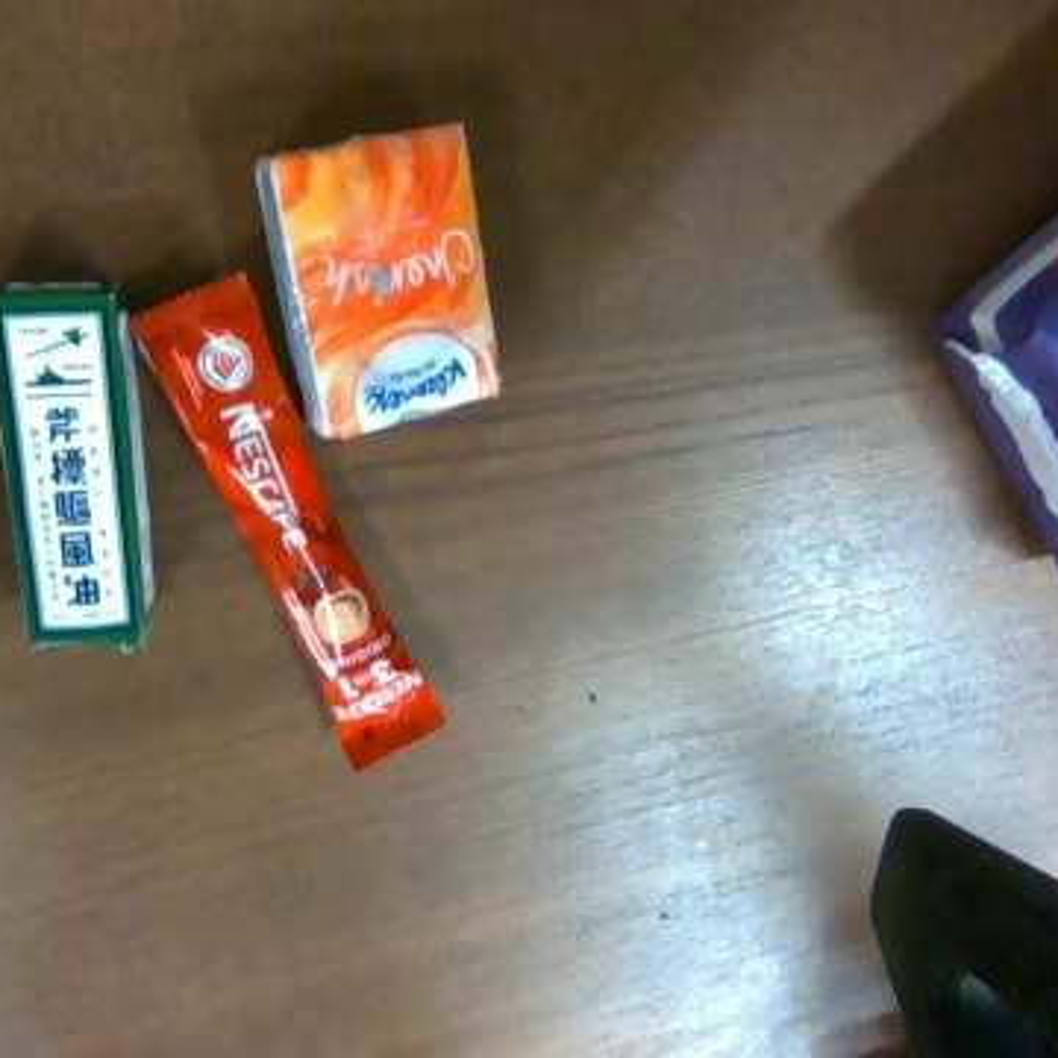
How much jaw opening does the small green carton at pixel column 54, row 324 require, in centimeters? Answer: 3.4
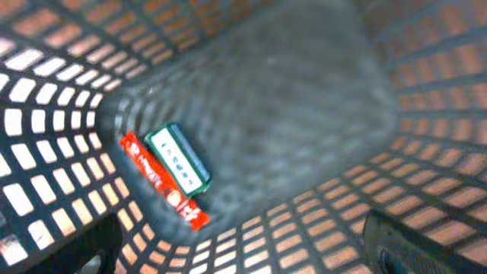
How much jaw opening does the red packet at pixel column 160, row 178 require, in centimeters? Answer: 2.7
